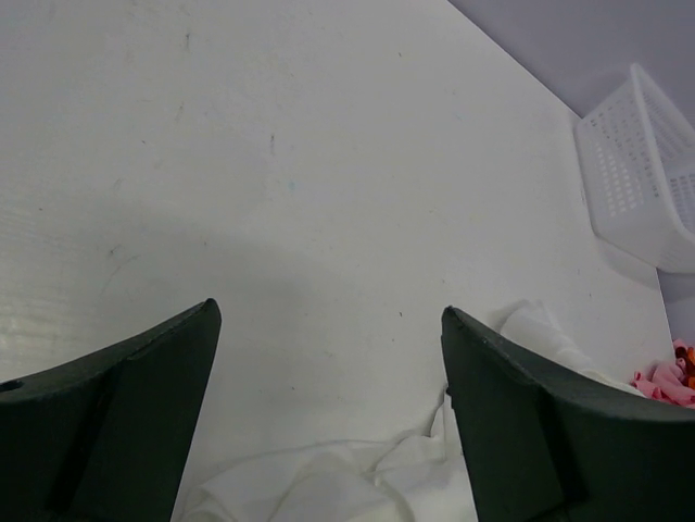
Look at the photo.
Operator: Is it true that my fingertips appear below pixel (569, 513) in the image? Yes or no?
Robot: No.
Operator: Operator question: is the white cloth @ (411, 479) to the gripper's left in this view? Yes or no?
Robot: No.
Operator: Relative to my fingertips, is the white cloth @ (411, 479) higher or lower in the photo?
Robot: Lower.
